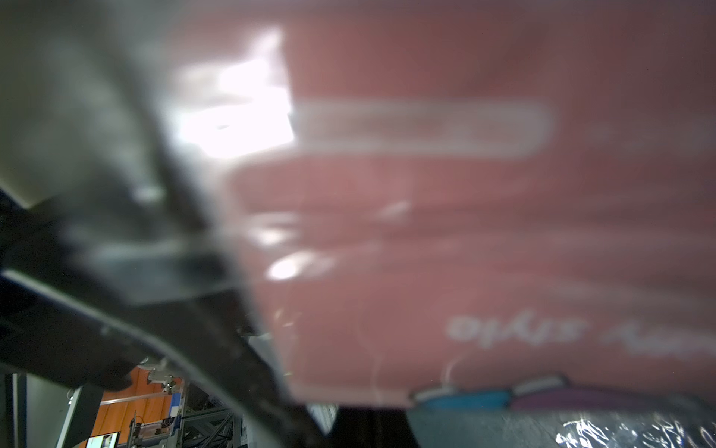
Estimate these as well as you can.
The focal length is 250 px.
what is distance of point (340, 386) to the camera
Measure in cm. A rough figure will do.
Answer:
6 cm.
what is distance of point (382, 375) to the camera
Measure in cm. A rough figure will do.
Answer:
6 cm.
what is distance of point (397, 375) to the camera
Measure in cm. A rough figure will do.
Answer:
6 cm.
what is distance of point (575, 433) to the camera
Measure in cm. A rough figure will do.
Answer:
15 cm.
